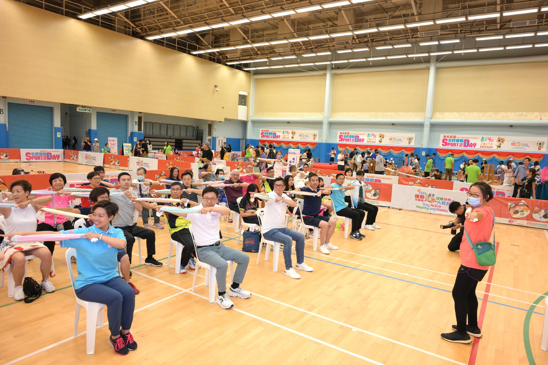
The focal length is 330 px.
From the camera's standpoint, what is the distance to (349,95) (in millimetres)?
27562

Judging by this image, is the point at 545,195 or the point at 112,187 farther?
the point at 545,195

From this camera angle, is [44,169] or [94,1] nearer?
[44,169]

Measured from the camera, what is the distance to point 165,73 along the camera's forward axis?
26.4 meters

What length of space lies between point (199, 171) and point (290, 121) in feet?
61.9

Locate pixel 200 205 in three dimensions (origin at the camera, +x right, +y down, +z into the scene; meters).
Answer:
(-1.16, 0.37, 5.21)

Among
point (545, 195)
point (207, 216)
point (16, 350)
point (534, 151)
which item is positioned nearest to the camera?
point (16, 350)

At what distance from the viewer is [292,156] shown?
1423 cm

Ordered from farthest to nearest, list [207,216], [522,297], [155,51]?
[155,51] > [522,297] > [207,216]

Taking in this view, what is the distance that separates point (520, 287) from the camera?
6.43 meters

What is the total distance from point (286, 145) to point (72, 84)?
17.9 meters

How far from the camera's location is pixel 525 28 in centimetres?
1927

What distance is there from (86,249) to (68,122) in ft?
90.2

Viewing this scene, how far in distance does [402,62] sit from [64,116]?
26814 mm

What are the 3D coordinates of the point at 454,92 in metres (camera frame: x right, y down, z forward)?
(12.76, -6.41, 23.17)

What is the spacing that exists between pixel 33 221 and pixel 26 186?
0.55m

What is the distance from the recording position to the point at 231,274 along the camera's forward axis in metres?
5.67

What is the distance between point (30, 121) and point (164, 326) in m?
23.2

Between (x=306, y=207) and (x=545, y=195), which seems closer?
(x=306, y=207)

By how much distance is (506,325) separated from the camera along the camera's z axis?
4.86 meters

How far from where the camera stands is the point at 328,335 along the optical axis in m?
4.30

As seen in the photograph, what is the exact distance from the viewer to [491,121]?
21.9 m

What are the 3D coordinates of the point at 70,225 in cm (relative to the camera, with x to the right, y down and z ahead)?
(-368, 79, 592)
